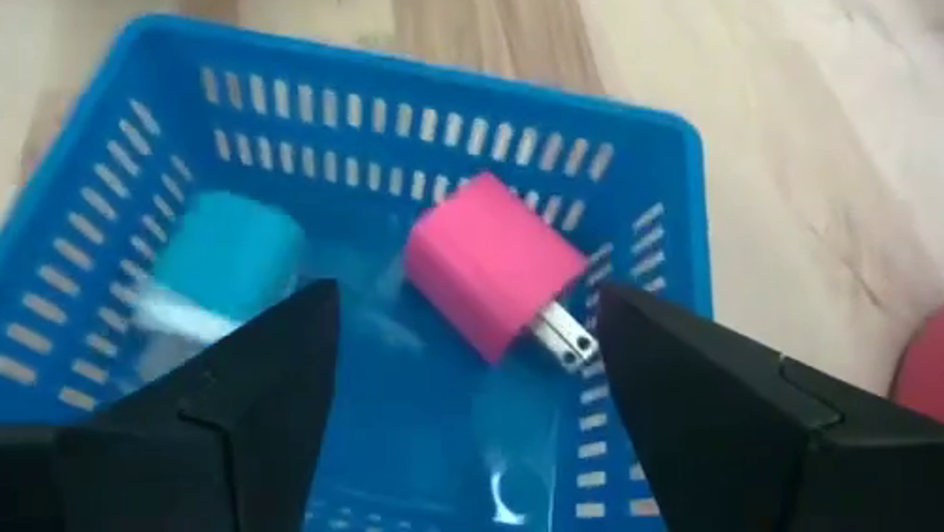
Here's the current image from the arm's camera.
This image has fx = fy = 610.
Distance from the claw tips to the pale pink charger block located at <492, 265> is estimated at 4.8 centimeters.
